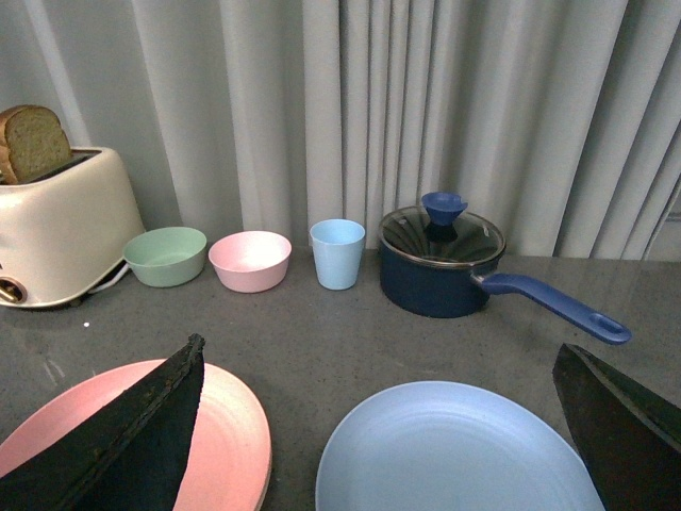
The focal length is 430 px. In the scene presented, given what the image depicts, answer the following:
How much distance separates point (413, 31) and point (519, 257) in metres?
0.38

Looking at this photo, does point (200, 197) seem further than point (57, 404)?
Yes

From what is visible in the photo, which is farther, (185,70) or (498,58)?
(185,70)

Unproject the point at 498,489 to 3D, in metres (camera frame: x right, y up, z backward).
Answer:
(0.131, -0.190, -0.349)

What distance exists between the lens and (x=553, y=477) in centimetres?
35.0

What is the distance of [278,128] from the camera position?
2.062ft

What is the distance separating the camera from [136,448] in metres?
0.07

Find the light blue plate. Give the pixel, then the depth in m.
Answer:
(458, 452), 0.378 m

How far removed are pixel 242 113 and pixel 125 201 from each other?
0.24 meters

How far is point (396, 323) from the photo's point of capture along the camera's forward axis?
54.3 cm

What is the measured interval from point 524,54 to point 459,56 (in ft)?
0.27

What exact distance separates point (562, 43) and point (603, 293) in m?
0.34

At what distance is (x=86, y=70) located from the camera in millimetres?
605

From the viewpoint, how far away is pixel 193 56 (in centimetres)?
59.8

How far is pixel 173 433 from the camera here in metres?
0.09

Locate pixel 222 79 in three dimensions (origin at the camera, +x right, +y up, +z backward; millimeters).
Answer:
(-171, 263, -612)

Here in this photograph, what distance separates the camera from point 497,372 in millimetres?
471

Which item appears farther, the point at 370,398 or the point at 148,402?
the point at 370,398
